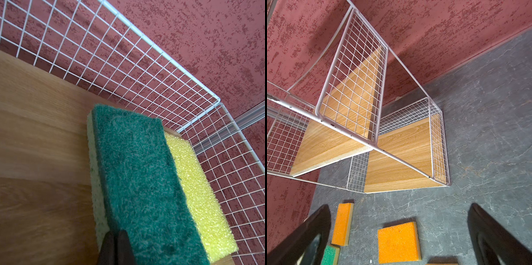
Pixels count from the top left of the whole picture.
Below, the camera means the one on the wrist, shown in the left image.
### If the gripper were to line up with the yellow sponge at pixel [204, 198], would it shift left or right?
Right.

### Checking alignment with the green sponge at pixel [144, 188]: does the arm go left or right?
Right.

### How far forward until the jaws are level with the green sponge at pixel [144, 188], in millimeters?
30mm.

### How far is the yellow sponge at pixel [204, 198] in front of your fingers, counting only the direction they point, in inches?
2.4in.

